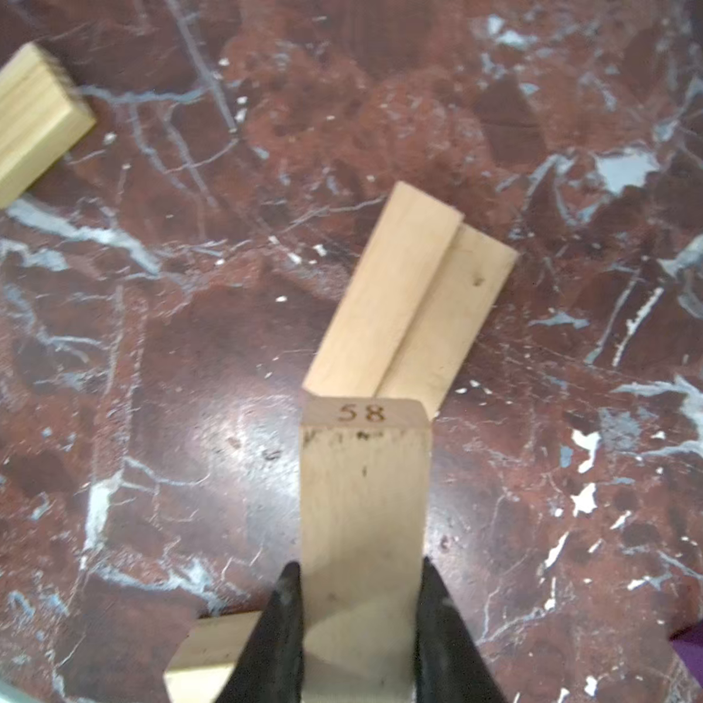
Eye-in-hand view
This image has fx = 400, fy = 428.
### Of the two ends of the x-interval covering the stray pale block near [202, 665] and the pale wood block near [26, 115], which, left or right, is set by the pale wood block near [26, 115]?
left

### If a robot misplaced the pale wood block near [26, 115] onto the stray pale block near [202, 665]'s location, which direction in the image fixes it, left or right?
left

